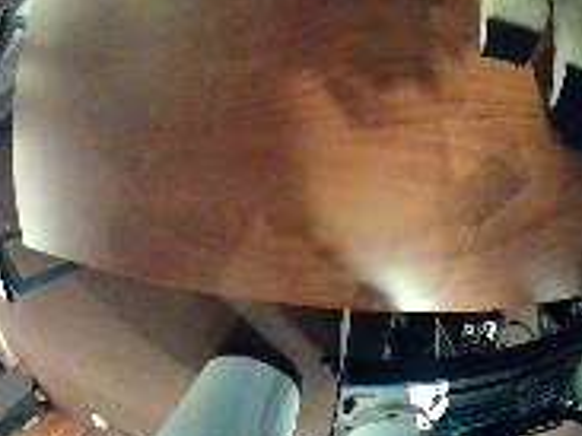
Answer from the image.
the spot at (x=332, y=332) range from camera	971 millimeters
the spot at (x=262, y=338) minus the spot at (x=208, y=116) depth	889 millimeters
additional distance the spot at (x=52, y=93) beyond the spot at (x=329, y=17)	40 millimeters
camera proximity the spot at (x=211, y=144) vs the spot at (x=68, y=380)	the spot at (x=211, y=144)
d(the spot at (x=262, y=338), the spot at (x=68, y=380))	3012 millimeters
the spot at (x=52, y=93) → the spot at (x=329, y=17) length	294 millimeters
